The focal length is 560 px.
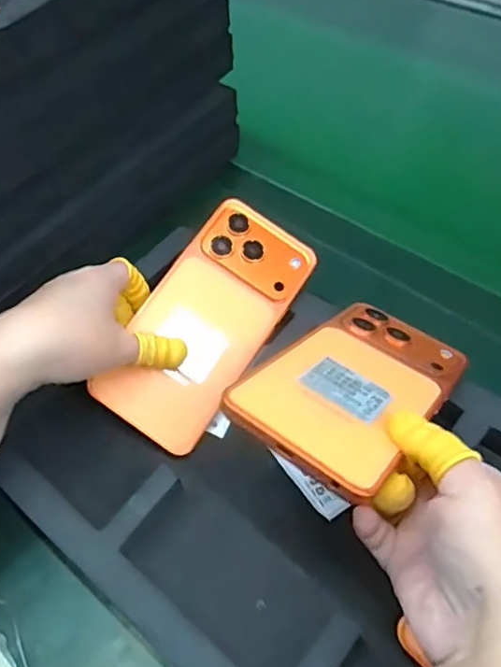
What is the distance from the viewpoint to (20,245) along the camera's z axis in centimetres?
36.7

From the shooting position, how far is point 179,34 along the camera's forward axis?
1.311 feet

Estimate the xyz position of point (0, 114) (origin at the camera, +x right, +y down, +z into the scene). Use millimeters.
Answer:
(-146, -128, 313)

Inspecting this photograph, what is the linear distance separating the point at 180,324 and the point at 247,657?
0.185 m

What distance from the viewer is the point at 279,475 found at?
1.092 feet

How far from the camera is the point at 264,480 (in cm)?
33.3

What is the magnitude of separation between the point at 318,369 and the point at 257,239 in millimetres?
124

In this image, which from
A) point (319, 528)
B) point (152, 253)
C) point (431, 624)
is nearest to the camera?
point (431, 624)

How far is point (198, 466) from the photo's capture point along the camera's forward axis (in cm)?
33.7

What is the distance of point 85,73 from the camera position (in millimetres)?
347

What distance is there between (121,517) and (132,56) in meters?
0.296

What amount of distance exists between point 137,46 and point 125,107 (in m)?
0.041

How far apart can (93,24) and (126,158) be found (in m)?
0.098

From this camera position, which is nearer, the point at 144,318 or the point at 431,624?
the point at 431,624

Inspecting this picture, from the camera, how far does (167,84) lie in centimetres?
41.4

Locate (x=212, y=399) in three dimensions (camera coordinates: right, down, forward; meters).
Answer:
(-0.024, 0.041, 0.346)

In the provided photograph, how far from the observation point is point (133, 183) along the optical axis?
42.6 centimetres

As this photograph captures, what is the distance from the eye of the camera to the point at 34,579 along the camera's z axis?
312 millimetres

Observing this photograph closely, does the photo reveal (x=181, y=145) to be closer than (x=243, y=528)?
No

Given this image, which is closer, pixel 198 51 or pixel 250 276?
pixel 250 276

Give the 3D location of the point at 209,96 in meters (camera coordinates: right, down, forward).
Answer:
(-0.034, -0.193, 0.456)

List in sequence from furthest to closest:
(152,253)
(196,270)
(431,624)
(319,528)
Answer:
(152,253), (196,270), (319,528), (431,624)

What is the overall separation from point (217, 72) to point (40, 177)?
0.618ft
